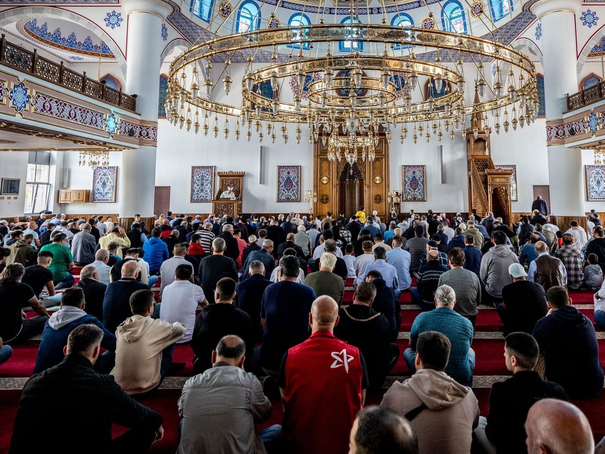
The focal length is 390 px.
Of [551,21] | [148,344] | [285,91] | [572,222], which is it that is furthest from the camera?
[285,91]

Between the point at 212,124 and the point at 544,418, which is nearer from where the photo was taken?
the point at 544,418

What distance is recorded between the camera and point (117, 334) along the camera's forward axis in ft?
7.69

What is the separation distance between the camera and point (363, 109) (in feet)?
27.6

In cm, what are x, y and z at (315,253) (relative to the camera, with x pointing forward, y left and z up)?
(559, -20, -39)

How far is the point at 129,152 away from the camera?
32.2 feet

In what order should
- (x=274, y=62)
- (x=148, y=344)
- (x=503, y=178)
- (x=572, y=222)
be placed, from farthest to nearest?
(x=503, y=178)
(x=572, y=222)
(x=274, y=62)
(x=148, y=344)

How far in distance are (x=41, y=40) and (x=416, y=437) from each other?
51.7 ft

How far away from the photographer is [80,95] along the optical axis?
7.97 metres

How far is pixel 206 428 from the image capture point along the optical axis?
152 centimetres

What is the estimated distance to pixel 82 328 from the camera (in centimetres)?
170

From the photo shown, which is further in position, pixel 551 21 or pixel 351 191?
pixel 351 191

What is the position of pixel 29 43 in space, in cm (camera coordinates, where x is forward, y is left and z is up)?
(1276, 831, 563)

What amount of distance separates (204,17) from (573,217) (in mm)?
11631

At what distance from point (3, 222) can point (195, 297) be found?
842 centimetres

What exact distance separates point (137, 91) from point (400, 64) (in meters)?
7.09

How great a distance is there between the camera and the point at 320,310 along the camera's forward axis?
1812mm

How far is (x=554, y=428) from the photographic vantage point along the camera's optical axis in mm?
943

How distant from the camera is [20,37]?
1239 cm

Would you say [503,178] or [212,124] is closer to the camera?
[503,178]

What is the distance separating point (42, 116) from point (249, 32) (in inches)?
196

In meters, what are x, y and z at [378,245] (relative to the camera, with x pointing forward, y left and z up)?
(4.26, -0.85, -0.21)

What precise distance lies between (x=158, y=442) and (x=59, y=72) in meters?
7.59
